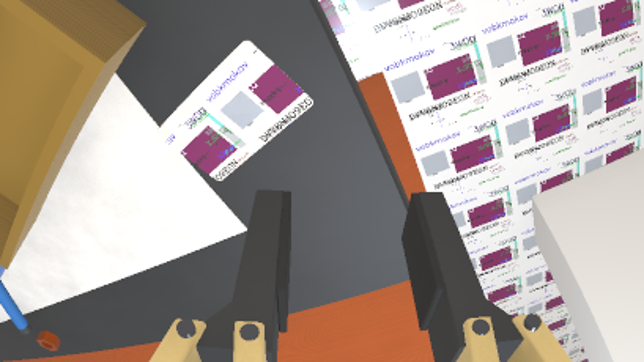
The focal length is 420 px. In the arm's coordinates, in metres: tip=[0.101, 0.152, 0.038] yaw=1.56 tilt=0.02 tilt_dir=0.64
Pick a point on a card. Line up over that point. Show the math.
Card: at (235, 112)
Going straight down, the gripper lands at: (332, 79)
Offset right in the picture ~ -0.056 m
Offset up in the picture ~ -0.021 m
Picture right, in the arm's axes = (cos(yaw), sin(yaw)) = (cos(1.56), sin(1.56)) = (0.011, 1.000)
Picture up, in the arm's axes = (-sin(yaw), cos(yaw)) = (-1.000, 0.011)
Move = offset right * picture right + offset up * picture up = -0.056 * (0.011, 1.000) + (-0.021) * (-1.000, 0.011) = (0.020, -0.056) m
Goal = tip + move = (0.101, 0.152) + (0.020, -0.056) = (0.121, 0.096) m
Distance to move = sqrt(0.020**2 + (-0.056)**2) = 0.059 m
Lined up already (within 0.02 m)? 0.059 >= 0.02, so no
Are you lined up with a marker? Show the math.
Marker: at (11, 309)
Going straight down, the gripper lands at: (332, 79)
Offset right in the picture ~ -0.341 m
Offset up in the picture ~ -0.256 m
Picture right, in the arm's axes = (cos(yaw), sin(yaw)) = (cos(1.56), sin(1.56)) = (0.011, 1.000)
Picture up, in the arm's axes = (-sin(yaw), cos(yaw)) = (-1.000, 0.011)
Move = offset right * picture right + offset up * picture up = -0.341 * (0.011, 1.000) + (-0.256) * (-1.000, 0.011) = (0.252, -0.344) m
Goal = tip + move = (0.101, 0.152) + (0.252, -0.344) = (0.353, -0.192) m
Distance to move = sqrt(0.252**2 + (-0.344)**2) = 0.426 m
Lined up (within 0.02 m)? 0.426 >= 0.02, so no
